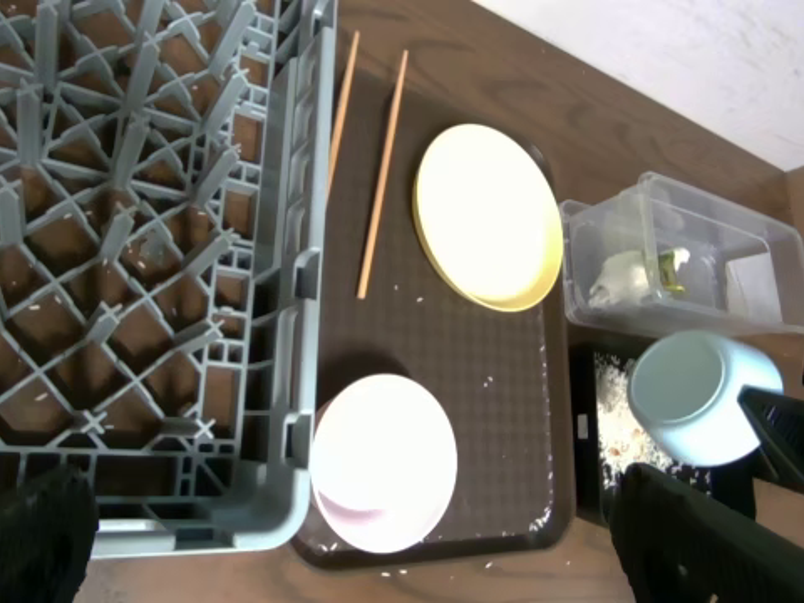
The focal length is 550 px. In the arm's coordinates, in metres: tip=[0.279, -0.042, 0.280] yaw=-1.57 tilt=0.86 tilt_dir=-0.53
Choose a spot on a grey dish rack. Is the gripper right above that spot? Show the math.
Grey dish rack: at (67, 148)
Where the gripper would land: (113, 457)
Offset right in the image ≈ -0.049 m
Offset up in the image ≈ 0.192 m
Image right, in the arm's axes = (cos(yaw), sin(yaw)) = (cos(-1.57), sin(-1.57)) = (0.001, -1.000)
Image up, in the arm's axes = (-sin(yaw), cos(yaw)) = (1.000, 0.001)
Move = offset right × image right + offset up × image up = -0.049 × (0.001, -1.000) + 0.192 × (1.000, 0.001) = (0.192, 0.049) m
New position = tip + move = (0.279, -0.042) + (0.192, 0.049) = (0.471, 0.007) m
Distance to move = √(0.192² + 0.049²) = 0.198 m
Lined up (within 0.02 m)? 0.198 ≥ 0.02, so no
